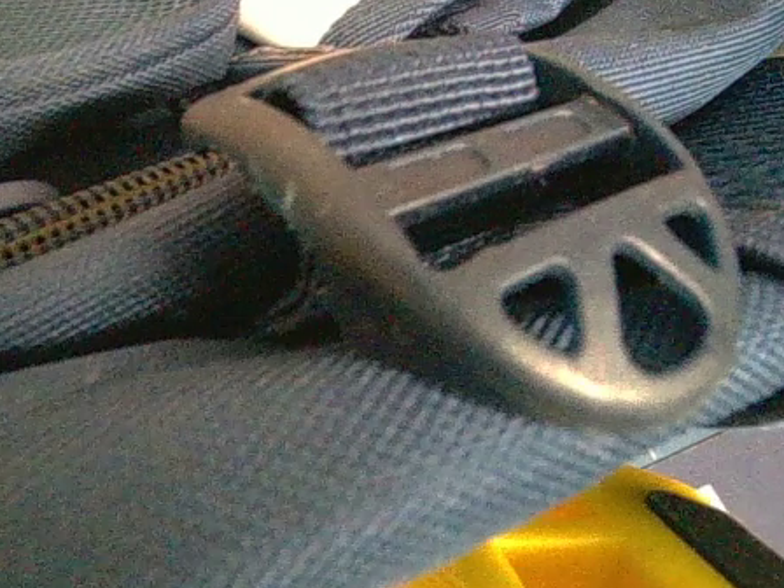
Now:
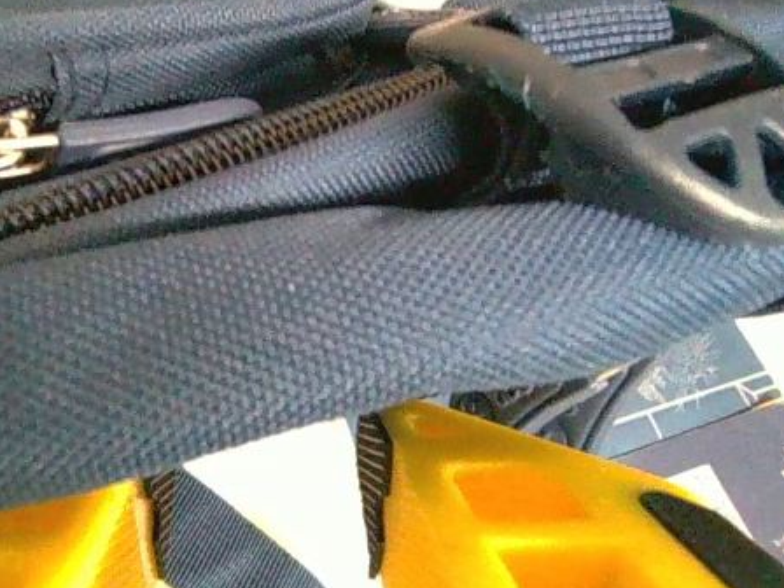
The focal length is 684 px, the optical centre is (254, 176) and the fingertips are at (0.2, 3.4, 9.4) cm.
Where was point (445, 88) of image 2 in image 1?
[232, 175]
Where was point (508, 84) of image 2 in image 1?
[269, 193]
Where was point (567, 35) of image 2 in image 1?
[376, 111]
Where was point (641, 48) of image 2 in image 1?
[490, 116]
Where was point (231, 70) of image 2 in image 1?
[16, 147]
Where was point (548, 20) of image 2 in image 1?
[346, 92]
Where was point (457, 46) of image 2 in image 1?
[220, 132]
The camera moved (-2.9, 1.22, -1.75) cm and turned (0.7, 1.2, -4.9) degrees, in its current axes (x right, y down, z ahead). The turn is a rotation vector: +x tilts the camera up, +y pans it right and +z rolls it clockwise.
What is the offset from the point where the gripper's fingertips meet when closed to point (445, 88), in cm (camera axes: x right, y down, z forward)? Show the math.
Same point in image 1: (232, 175)
Lens distortion: small
Corrected for the turn = (232, 175) rotated by (-0.7, -1.2, 4.9) degrees = (217, 181)
Disparity in x = 217 - 445 = -228 px
Pixels from centre = 217 - 254 = -37 px
Depth = (focal length × move right - pixels from centre × move ahead) / disparity = (684 × (-2.9) - (-37) × (-1.75)) / (-228) = (-1983.6 - 64.75) / (-228) = -2048.35 / (-228) = 9.0 cm
Right of the camera = (x - centre x) × depth / focal length = (445 - 254) × 9.0 / 684 = 2.5 cm
Down from the camera = (y - centre y) × depth / focal length = (88 - 176) × 9.0 / 684 = -1.2 cm
Offset = (right, down, depth) - fingertips = (2.5, -1.2, 9.0) - (0.2, 3.4, 9.4) = (2.3, -4.6, -0.4) cm
Between the fingers? no
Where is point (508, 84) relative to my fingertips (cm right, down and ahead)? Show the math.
Same point in image 1: (269, 193)
Lens distortion: small
Corrected for the turn = (269, 193) rotated by (-0.7, -1.2, 4.9) degrees = (253, 202)
Disparity in x = 253 - 508 = -255 px
Pixels from centre = 253 - 254 = -1 px
Depth = (focal length × move right - pixels from centre × move ahead) / disparity = (684 × (-2.9) - (-1) × (-1.75)) / (-255) = (-1983.6 - 1.75) / (-255) = -1985.35 / (-255) = 7.8 cm
Right of the camera = (x - centre x) × depth / focal length = (508 - 254) × 7.8 / 684 = 2.9 cm
Down from the camera = (y - centre y) × depth / focal length = (84 - 176) × 7.8 / 684 = -1.0 cm
Offset = (right, down, depth) - fingertips = (2.9, -1.0, 7.8) - (0.2, 3.4, 9.4) = (2.7, -4.4, -1.6) cm
Between the fingers? no
